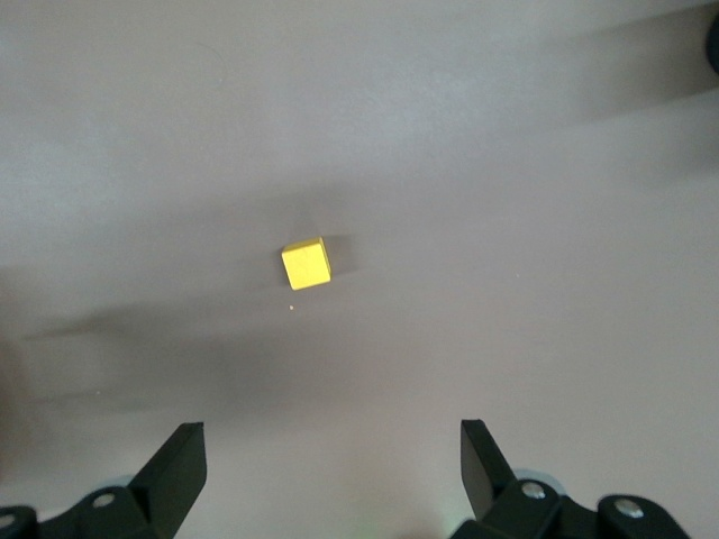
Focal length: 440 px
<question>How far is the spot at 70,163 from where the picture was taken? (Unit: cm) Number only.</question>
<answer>54.7</answer>
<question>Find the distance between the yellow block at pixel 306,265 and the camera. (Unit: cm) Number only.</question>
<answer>53.4</answer>
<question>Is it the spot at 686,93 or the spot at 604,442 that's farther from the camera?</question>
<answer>spot at 604,442</answer>
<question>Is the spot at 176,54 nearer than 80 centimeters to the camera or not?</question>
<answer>Yes.</answer>
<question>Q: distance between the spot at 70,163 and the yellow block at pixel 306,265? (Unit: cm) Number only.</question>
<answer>32.9</answer>
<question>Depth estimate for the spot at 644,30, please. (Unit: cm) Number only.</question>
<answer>51.5</answer>
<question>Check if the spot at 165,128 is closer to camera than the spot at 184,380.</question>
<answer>Yes.</answer>
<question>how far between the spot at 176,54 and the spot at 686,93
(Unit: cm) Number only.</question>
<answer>62.6</answer>
